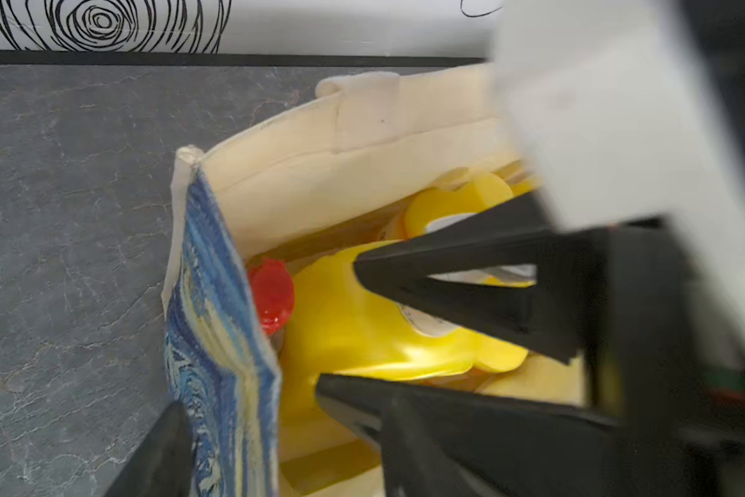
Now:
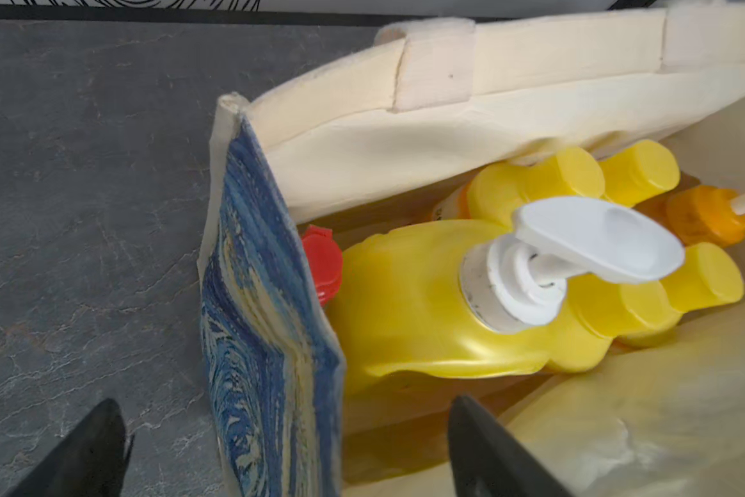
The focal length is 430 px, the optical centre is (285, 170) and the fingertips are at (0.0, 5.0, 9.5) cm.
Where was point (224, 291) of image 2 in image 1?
[184, 320]
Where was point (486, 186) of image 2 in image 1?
[420, 209]
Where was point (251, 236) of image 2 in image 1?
[207, 268]
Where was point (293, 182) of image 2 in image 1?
[248, 216]
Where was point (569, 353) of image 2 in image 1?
[494, 356]
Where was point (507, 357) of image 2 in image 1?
[438, 358]
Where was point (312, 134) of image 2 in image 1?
[263, 175]
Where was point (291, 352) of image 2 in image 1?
[241, 372]
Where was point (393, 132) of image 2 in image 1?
[335, 170]
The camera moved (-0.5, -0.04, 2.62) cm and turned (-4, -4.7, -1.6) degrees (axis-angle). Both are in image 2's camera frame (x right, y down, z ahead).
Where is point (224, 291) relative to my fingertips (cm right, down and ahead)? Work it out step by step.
Same point in image 1: (184, 320)
Lens distortion: small, but non-square pixels can throw off triangulation
Depth ≈ 18.3 cm
Right of the camera ≈ -2.6 cm
Down from the camera ≈ 4.8 cm
From the fingertips = (right, down, depth) - fingertips = (-2.6, 4.8, 18.3) - (0.0, 5.0, 9.5) = (-2.6, -0.2, 8.8) cm
Is that point where the fingertips would close? no
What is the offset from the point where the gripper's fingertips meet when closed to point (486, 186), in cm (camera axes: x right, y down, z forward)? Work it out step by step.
Same point in image 1: (420, 209)
Lens distortion: small
Without the rotation = (420, 209) rotated by (4, 4.7, 1.6) degrees = (458, 184)
Parallax in x = 458 - 486 = -28 px
Pixels from centre = 458 - 285 = 173 px
Depth = (focal length × move right - pixels from centre × move ahead) / parallax = (430 × (-0.5) - 173 × 2.62) / (-28) = (-215 - 453.26) / (-28) = -668.26 / (-28) = 23.9 cm
Right of the camera = (x - centre x) × depth / focal length = (486 - 285) × 23.9 / 430 = 11.2 cm
Down from the camera = (y - centre y) × depth / focal length = (186 - 170) × 23.9 / 430 = 0.9 cm
From the fingertips = (right, down, depth) - fingertips = (11.2, 0.9, 23.9) - (0.0, 5.0, 9.5) = (11.2, -4.1, 14.4) cm
Is that point where the fingertips would close? no
